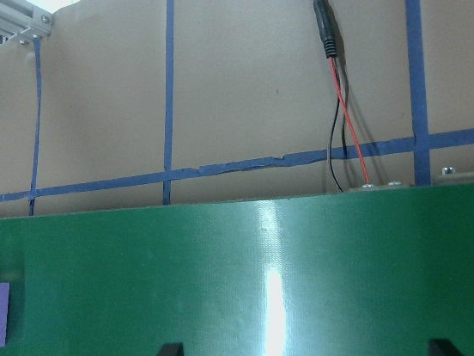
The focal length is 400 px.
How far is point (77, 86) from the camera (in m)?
0.483
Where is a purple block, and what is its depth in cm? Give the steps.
Position in the image: (3, 285)
Endpoints: (3, 283), (3, 346)
Apparent span = 346 − 283 = 63 px
True span ≈ 6.0 cm
Depth = focal length × true span / apparent span = 400 × 6.0 / 63 = 38.1 cm
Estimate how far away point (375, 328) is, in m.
0.206
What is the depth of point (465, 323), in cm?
18.7
